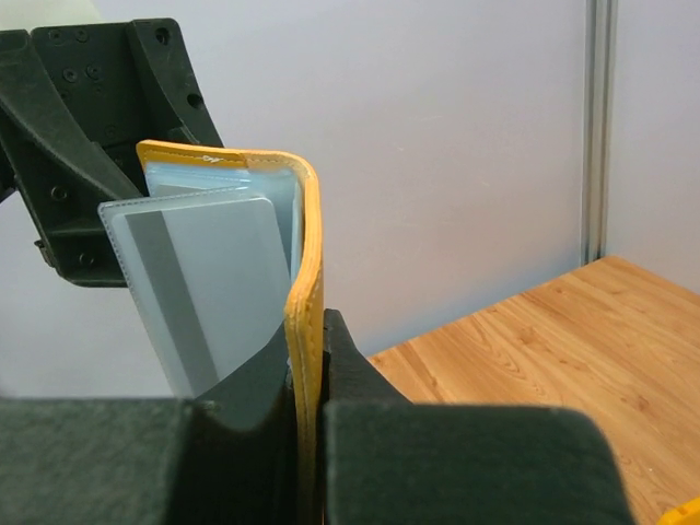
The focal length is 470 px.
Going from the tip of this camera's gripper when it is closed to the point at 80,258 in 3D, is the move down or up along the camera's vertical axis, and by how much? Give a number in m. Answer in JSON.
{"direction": "up", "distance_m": 0.020}

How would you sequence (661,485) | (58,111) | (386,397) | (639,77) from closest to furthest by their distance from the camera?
(386,397)
(58,111)
(661,485)
(639,77)

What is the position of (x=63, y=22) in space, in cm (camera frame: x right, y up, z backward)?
(-12.3, 10.3, -19.6)

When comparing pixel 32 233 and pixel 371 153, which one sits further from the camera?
pixel 371 153

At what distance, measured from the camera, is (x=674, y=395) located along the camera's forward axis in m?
0.608

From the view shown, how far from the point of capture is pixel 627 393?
627mm

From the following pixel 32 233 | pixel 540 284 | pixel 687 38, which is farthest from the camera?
pixel 540 284

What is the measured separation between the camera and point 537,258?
0.888m

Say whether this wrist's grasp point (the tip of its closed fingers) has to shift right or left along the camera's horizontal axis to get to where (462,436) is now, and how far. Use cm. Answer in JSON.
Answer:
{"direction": "right", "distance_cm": 1.8}

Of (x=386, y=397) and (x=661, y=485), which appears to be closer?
(x=386, y=397)

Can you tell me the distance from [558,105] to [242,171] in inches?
30.45

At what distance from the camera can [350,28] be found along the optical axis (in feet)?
2.018

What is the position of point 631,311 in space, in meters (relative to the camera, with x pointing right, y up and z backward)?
(0.448, -0.078, -0.757)

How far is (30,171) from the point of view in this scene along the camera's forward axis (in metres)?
0.175

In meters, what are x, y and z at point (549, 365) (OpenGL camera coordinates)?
(0.292, -0.151, -0.695)

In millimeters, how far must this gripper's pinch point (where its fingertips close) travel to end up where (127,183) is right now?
90

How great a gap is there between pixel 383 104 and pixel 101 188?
55.9cm

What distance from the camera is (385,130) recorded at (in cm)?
68.7

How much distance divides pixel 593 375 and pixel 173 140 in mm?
657

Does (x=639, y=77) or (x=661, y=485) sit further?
(x=639, y=77)

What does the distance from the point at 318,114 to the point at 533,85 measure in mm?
353

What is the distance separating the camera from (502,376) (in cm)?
69.7

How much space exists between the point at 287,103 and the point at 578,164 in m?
0.531

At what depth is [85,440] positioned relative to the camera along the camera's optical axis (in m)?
0.032

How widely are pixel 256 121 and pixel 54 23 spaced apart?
434 millimetres

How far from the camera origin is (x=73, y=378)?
2.192 ft

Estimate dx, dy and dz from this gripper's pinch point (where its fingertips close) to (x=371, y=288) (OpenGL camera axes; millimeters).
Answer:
(45, -24, -635)
